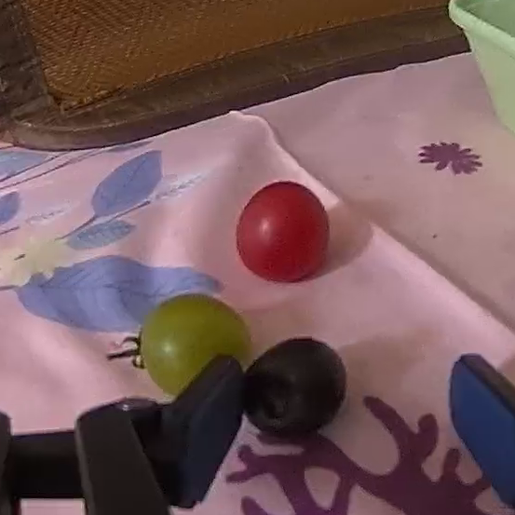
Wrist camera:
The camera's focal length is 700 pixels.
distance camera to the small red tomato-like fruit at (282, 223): 203 mm.
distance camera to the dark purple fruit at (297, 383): 151 mm.
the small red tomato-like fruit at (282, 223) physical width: 27 mm.
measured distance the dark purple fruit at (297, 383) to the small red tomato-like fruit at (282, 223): 64 mm.
